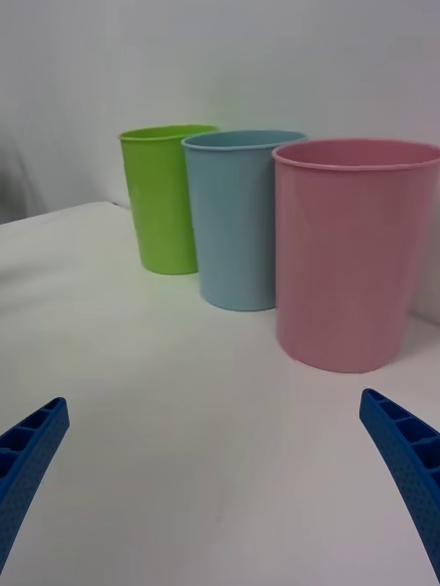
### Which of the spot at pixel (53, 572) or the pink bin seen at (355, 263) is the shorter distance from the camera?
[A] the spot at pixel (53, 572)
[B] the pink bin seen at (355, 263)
[A] the spot at pixel (53, 572)

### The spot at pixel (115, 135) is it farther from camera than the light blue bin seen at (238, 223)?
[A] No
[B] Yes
[B] Yes

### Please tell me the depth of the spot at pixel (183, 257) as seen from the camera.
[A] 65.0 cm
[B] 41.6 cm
[A] 65.0 cm

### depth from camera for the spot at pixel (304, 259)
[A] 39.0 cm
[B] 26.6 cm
[A] 39.0 cm

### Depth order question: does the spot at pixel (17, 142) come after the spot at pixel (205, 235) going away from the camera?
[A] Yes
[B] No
[A] Yes

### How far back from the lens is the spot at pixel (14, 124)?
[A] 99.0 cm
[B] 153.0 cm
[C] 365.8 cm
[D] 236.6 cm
[B] 153.0 cm

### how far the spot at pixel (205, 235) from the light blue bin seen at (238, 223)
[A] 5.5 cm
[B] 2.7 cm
[A] 5.5 cm

